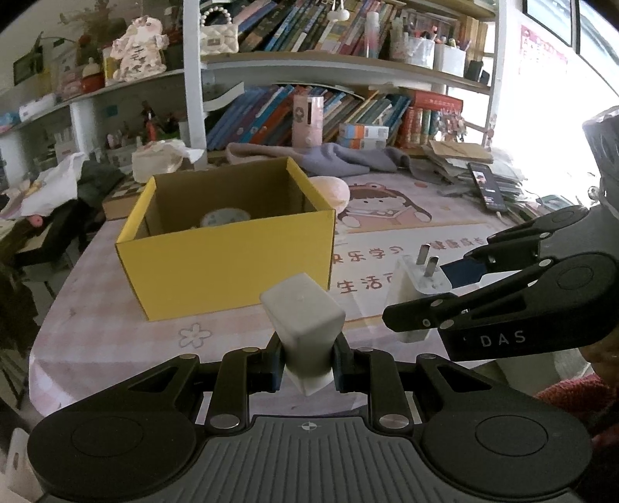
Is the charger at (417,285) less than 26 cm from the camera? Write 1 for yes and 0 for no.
1
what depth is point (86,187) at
57.1 cm
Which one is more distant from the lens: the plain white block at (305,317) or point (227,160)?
point (227,160)
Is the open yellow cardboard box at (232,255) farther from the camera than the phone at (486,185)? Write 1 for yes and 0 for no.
0
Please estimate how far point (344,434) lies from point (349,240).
44.6 cm
